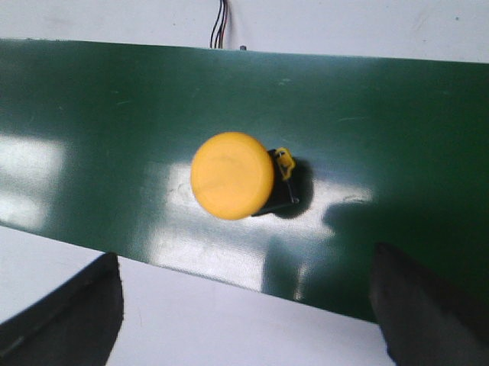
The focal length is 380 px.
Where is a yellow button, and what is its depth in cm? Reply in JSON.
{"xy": [231, 179], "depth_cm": 15.7}
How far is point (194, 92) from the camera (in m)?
0.250
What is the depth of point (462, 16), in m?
0.267
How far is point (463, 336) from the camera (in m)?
0.071
